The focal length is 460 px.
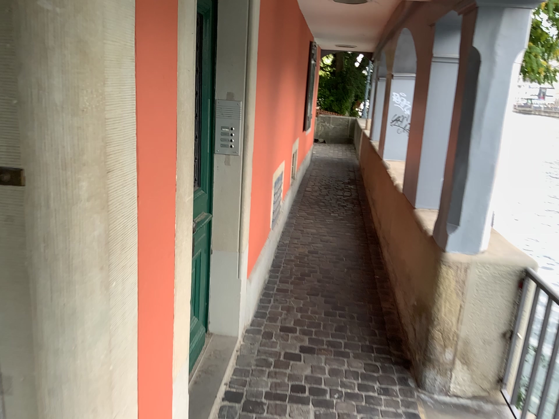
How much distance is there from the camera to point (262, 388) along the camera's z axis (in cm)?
230

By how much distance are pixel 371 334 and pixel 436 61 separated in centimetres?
173

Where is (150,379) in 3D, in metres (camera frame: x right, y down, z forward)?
(-0.33, 0.45, 1.23)

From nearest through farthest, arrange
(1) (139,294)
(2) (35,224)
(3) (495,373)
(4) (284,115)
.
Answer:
(2) (35,224) < (1) (139,294) < (3) (495,373) < (4) (284,115)

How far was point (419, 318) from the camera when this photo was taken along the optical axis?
98.0 inches

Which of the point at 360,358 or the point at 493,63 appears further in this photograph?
the point at 360,358

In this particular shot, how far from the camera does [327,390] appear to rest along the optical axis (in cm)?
231

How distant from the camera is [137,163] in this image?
1.02 meters

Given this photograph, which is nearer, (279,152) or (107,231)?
(107,231)

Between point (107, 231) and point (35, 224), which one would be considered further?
point (107, 231)

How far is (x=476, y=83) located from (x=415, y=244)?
3.39 ft

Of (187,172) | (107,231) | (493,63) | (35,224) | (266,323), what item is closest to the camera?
(35,224)

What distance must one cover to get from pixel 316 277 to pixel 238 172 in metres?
1.45

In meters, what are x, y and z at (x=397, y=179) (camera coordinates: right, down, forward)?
(1.07, -0.27, 4.06)

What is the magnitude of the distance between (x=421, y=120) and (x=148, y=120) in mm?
2277

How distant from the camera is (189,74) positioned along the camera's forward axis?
1361mm

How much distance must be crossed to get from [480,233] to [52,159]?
2.04 metres

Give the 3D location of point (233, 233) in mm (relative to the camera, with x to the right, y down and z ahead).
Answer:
(-230, 133, 2588)

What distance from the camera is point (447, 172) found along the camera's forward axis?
220 centimetres

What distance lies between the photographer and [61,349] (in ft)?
2.85

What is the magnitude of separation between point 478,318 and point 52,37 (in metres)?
2.22

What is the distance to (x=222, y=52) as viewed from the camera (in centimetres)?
231

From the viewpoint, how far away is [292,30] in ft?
12.7
